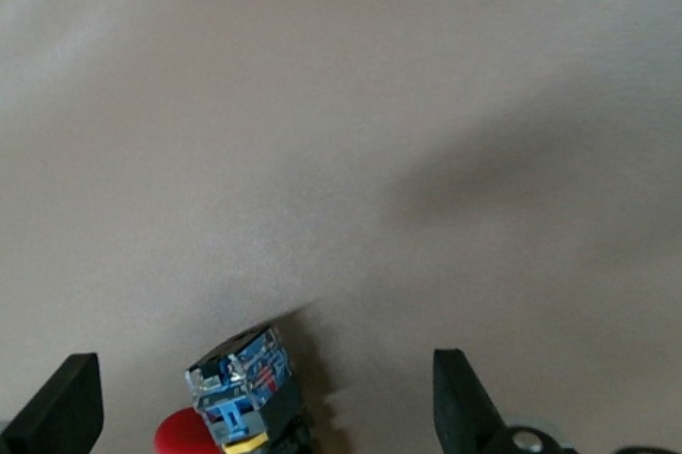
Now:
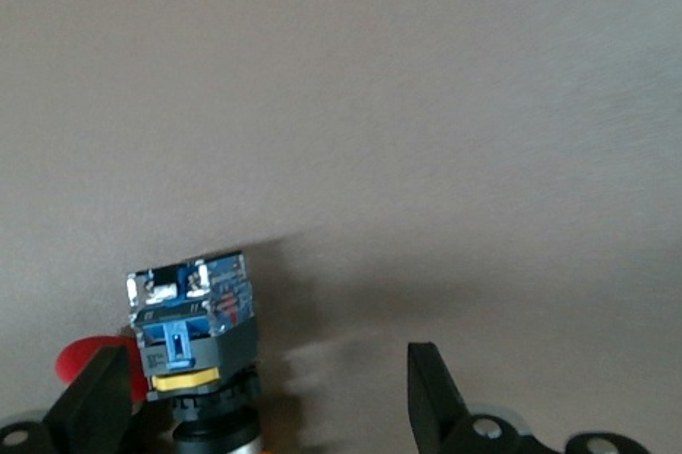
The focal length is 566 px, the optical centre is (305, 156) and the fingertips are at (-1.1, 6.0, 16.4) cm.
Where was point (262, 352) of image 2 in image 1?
[306, 399]
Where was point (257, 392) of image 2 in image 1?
[305, 437]
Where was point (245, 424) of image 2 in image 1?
out of view
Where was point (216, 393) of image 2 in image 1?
[271, 449]
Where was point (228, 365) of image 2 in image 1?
[274, 427]
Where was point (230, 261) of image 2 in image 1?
[260, 340]
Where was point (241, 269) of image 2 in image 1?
[272, 341]
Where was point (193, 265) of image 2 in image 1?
[227, 358]
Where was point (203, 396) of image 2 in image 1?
[262, 453]
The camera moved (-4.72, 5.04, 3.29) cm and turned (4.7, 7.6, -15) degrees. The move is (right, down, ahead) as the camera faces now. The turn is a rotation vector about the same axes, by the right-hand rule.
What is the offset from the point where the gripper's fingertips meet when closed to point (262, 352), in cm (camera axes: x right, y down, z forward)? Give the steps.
Match in image 1: (306, 399)
Lens distortion: small
With the camera's turn undone = (306, 399) rotated by (-4.7, -7.6, 15) degrees = (157, 442)
Disparity in x = 157 - 262 = -105 px
Pixels from centre = 157 - 305 = -148 px
Depth = (focal length * move right - pixels from centre * move ahead) / disparity = (566 * (-4.72) - (-148) * 3.29) / (-105) = (-2671.52 - (-486.92)) / (-105) = -2184.6 / (-105) = 20.8 cm
Right of the camera = (x - centre x) * depth / focal length = (262 - 305) * 20.8 / 566 = -1.6 cm
Down from the camera = (y - centre y) * depth / focal length = (352 - 156) * 20.8 / 566 = 7.2 cm
Offset = (right, down, depth) - fingertips = (-1.6, 7.2, 20.8) - (-1.1, 6.0, 16.4) = (-0.5, 1.2, 4.4) cm
Between the fingers? no
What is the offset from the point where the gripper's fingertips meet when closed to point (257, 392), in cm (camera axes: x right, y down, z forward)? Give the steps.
Match in image 1: (305, 437)
Lens distortion: small
With the camera's turn undone = (305, 437) rotated by (-4.7, -7.6, 15) degrees = (144, 482)
Disparity in x = 144 - 257 = -113 px
Pixels from centre = 144 - 305 = -161 px
Depth = (focal length * move right - pixels from centre * move ahead) / disparity = (566 * (-4.72) - (-161) * 3.29) / (-113) = (-2671.52 - (-529.69)) / (-113) = -2141.83 / (-113) = 19.0 cm
Right of the camera = (x - centre x) * depth / focal length = (257 - 305) * 19.0 / 566 = -1.6 cm
Down from the camera = (y - centre y) * depth / focal length = (392 - 156) * 19.0 / 566 = 7.9 cm
Offset = (right, down, depth) - fingertips = (-1.6, 7.9, 19.0) - (-1.1, 6.0, 16.4) = (-0.5, 1.9, 2.6) cm
Between the fingers? no
